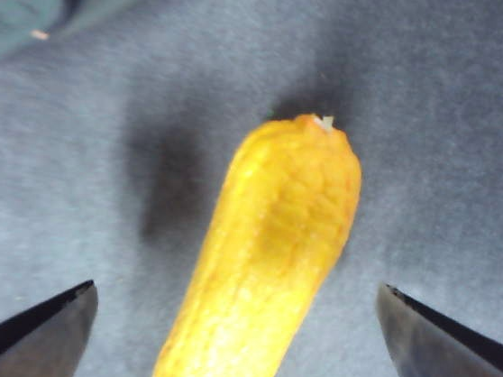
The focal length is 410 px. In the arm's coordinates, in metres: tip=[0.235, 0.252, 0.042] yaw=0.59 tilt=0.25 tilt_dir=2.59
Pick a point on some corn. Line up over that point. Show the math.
Corn: at (256, 297)
Going straight down, the gripper lands at: (248, 311)
Gap right in the image ≈ 0.003 m
Gap up in the image ≈ 0.008 m
Image right, in the arm's axes = (cos(yaw), sin(yaw)) = (cos(0.59), sin(0.59)) = (0.831, 0.556)
Image up, in the arm's axes = (-sin(yaw), cos(yaw)) = (-0.556, 0.831)
Move = gap right * image right + gap up * image up = 0.003 * (0.831, 0.556) + 0.008 * (-0.556, 0.831) = (-0.002, 0.008) m
Goal = tip + move = (0.235, 0.252) + (-0.002, 0.008) = (0.233, 0.260) m
Length of the move = sqrt((-0.002)^2 + 0.008^2) = 0.008 m
Already lined up (within 0.02 m)? 0.008 < 0.02, so yes
